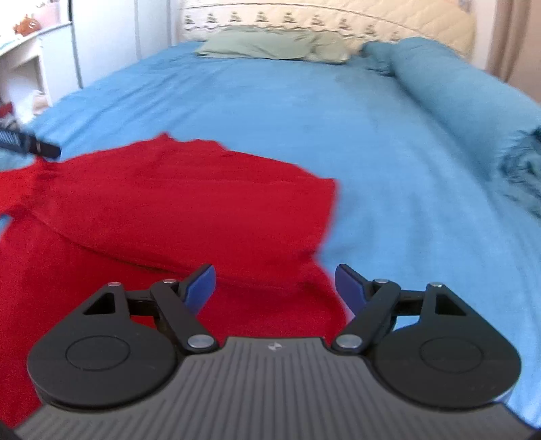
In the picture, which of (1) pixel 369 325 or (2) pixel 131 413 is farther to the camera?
(1) pixel 369 325

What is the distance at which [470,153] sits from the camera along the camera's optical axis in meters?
0.402

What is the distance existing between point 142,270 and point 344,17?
152.1 centimetres

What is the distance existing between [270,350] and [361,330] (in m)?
0.026

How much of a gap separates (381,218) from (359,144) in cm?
19.8

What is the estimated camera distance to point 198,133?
1.388ft

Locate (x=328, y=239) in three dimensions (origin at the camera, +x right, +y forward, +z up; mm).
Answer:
(56, 265, -21)

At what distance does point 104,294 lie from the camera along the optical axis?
76 millimetres

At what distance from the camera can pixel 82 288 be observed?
0.187 metres

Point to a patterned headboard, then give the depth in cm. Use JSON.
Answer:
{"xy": [338, 20], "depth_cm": 104.4}

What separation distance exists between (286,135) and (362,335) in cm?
42.1

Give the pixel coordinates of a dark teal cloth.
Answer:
[523, 169]

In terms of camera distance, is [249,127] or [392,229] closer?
[392,229]

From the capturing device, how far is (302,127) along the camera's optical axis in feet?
1.537

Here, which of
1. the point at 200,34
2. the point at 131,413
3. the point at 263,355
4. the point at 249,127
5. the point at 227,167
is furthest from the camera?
the point at 200,34

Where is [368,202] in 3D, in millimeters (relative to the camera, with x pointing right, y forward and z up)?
(122, 313, 22)

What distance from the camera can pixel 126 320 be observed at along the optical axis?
6.0 cm

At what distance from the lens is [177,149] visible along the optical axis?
14.45 inches

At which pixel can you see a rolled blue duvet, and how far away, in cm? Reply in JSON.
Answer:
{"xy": [456, 88], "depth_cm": 43.6}

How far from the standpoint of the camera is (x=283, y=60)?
2.979 feet

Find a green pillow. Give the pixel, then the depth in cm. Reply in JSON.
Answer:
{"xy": [270, 46], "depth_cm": 91.3}
